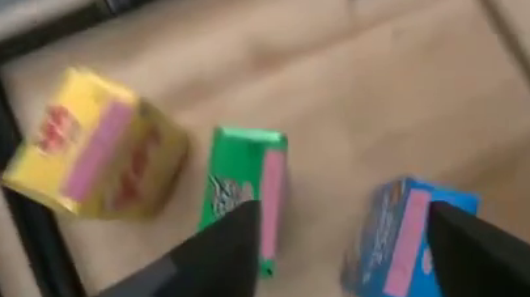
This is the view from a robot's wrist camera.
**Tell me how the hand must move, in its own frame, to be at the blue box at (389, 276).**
Right: 27 millimetres; down: 74 millimetres; forward: 76 millimetres.

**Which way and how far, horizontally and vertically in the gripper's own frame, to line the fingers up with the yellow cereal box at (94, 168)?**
Left: 119 millimetres; down: 26 millimetres.

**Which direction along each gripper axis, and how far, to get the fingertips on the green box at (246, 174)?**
Left: 43 millimetres; down: 31 millimetres; forward: 101 millimetres.

